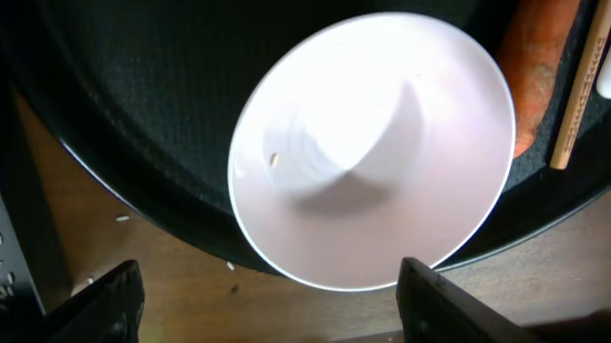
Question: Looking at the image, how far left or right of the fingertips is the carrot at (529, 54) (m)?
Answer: Right by 0.118 m.

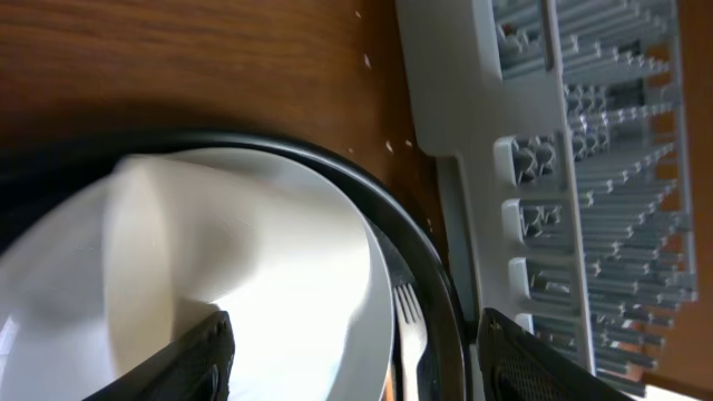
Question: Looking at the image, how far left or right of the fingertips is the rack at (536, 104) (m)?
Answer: Right by 0.108 m.

